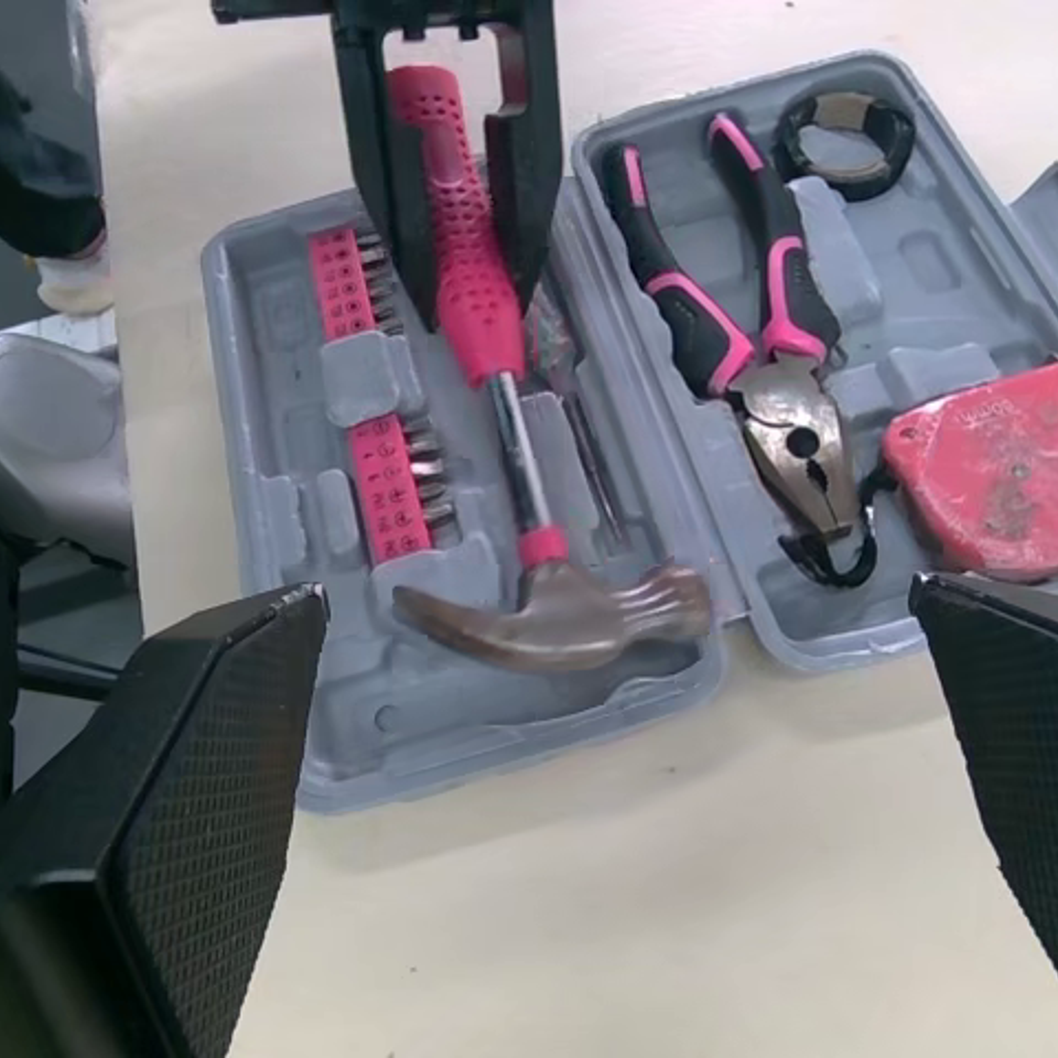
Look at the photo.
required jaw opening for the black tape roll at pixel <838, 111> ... 4 cm
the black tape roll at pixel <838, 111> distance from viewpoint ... 29 cm
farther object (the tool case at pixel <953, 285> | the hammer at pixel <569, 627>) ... the tool case
